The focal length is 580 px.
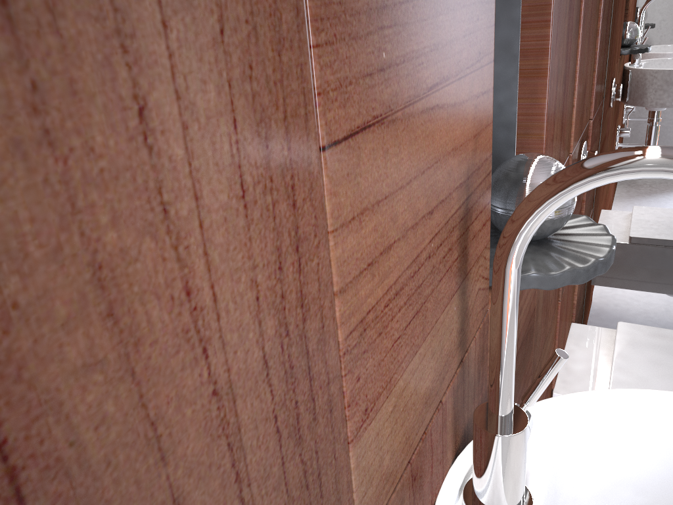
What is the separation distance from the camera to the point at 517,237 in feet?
1.24

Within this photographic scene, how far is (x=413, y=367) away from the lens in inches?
15.6

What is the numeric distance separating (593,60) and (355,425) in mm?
1214

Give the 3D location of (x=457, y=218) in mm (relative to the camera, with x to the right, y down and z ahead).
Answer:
(93, -26, 452)

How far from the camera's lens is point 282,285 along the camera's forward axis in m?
0.23

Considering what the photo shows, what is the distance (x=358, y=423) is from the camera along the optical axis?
0.32 m

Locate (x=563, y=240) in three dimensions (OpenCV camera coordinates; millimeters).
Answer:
(267, -14, 686)

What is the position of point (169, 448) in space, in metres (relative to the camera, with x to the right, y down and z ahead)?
(-0.05, 0.06, 0.18)

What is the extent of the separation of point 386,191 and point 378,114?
0.04 metres

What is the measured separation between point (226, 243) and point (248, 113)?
5 centimetres

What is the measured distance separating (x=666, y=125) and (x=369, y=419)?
1.55 metres

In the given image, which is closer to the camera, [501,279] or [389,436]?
[389,436]

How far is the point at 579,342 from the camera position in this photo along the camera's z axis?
1.48m

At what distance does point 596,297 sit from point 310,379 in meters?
1.76

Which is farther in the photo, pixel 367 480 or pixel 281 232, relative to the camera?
pixel 367 480

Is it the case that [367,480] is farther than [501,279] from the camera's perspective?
No

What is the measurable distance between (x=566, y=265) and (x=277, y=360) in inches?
18.6

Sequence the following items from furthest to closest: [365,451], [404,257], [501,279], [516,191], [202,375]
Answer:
[516,191], [501,279], [404,257], [365,451], [202,375]

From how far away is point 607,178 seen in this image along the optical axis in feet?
1.11

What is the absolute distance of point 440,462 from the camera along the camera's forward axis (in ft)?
1.60

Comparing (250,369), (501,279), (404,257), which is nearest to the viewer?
(250,369)

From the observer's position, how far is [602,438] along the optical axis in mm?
607

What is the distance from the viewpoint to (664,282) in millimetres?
1711
